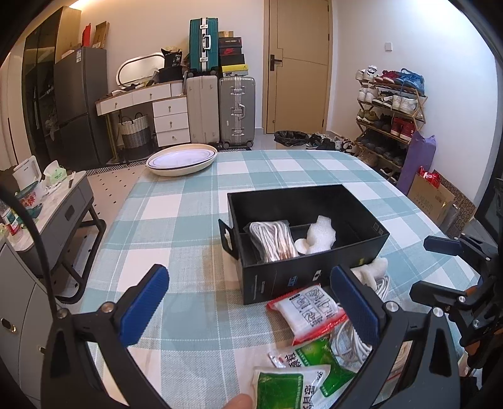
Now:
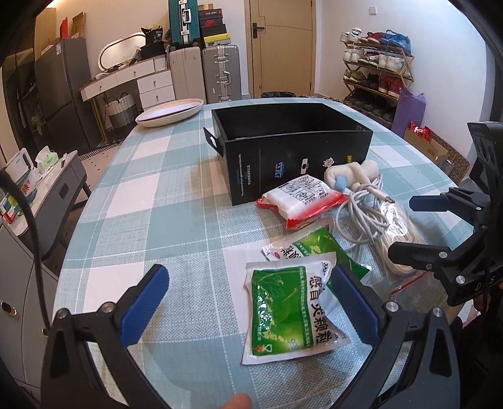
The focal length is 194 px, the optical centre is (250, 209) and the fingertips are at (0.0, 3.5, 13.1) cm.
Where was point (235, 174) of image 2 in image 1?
[250, 287]
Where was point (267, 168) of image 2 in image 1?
[281, 280]
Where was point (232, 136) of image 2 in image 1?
[246, 223]
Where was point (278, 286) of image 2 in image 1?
[279, 388]
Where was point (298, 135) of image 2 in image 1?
[315, 256]
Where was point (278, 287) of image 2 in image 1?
[278, 389]
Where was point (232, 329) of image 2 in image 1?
out of view
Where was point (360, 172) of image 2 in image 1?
[369, 275]
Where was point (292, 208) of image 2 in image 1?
[300, 329]
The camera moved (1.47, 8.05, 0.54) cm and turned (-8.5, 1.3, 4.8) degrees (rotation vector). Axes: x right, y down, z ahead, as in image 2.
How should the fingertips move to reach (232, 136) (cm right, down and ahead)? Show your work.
In image 1: (246, 223)
Lens distortion: small
Without the rotation = (246, 223) rotated by (8.5, -1.3, -4.8) degrees = (242, 195)
Parallax in y = 195 − 136 = 59 px
Pixels from centre = 195 − 209 = -14 px
Depth = (focal length × move down − pixels from centre × move ahead) ÷ parallax = (194 × 8.05 − (-14) × 0.54) ÷ 59 = (1561.7 − (-7.56)) ÷ 59 = 1569.26 ÷ 59 = 26.6 cm
Right of the camera ≈ -2.6 cm
Down from the camera ≈ -10.5 cm
Offset = (right, down, depth) − fingertips = (-2.6, -10.5, 26.6) − (0.0, 3.5, 13.1) = (-2.6, -14.0, 13.5) cm
Between the fingers? no
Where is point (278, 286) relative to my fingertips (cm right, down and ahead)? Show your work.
In image 1: (279, 388)
Lens distortion: too large to triangulate
Depth ≈ 12.6 cm
Right of the camera ≈ 1.9 cm
Down from the camera ≈ 5.4 cm
Offset = (right, down, depth) − fingertips = (1.9, 5.4, 12.6) − (0.0, 3.5, 13.1) = (1.9, 1.9, -0.5) cm
Between the fingers? maybe
